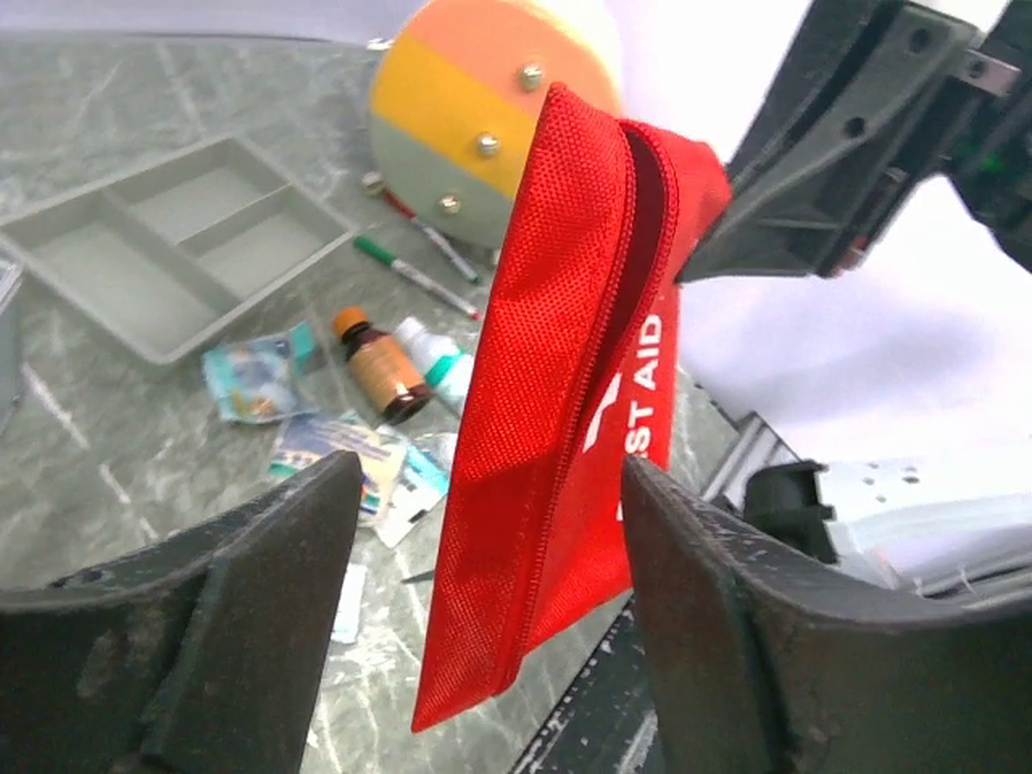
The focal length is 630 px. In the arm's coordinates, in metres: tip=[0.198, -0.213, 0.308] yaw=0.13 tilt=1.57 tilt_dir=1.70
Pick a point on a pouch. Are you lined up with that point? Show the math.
Pouch: at (565, 371)
Spot straight below the gripper: (464, 519)
Offset right in the picture ≈ 0.006 m
Offset up in the picture ≈ 0.025 m
Picture right, in the arm's axes = (cos(yaw), sin(yaw)) = (cos(0.13), sin(0.13)) = (0.992, 0.130)
Picture up, in the arm's axes = (-sin(yaw), cos(yaw)) = (-0.130, 0.992)
Move = offset right × picture right + offset up × picture up = 0.006 × (0.992, 0.130) + 0.025 × (-0.130, 0.992) = (0.003, 0.026) m
Goal = tip + move = (0.198, -0.213) + (0.003, 0.026) = (0.201, -0.187) m
Length of the move = √(0.003² + 0.026²) = 0.026 m
Lined up (within 0.02 m)? 0.026 ≥ 0.02, so no
